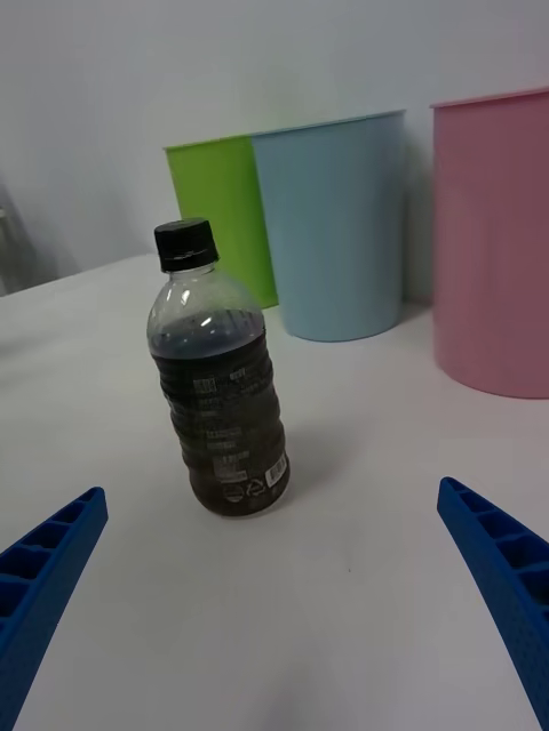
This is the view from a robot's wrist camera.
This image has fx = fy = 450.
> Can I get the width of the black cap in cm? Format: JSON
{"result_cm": 3.0}
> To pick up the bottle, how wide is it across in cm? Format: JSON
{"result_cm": 6.4}
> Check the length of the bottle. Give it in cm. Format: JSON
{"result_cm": 18.1}
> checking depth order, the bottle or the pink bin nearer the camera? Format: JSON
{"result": "bottle"}
